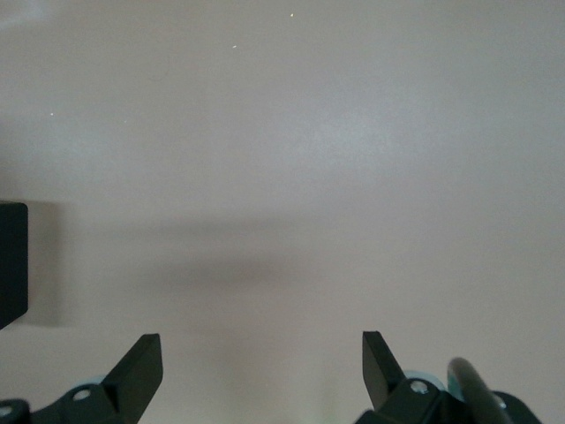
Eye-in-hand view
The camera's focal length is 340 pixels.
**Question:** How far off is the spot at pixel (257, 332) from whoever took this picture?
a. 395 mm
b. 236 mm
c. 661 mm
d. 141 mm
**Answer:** c.

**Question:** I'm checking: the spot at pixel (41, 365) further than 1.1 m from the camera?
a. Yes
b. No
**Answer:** b.

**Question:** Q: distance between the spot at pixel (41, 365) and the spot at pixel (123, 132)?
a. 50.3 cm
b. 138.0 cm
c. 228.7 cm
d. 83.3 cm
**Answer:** a.

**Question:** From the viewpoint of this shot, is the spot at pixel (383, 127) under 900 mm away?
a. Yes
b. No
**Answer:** a.

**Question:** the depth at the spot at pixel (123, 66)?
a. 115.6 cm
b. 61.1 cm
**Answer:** b.

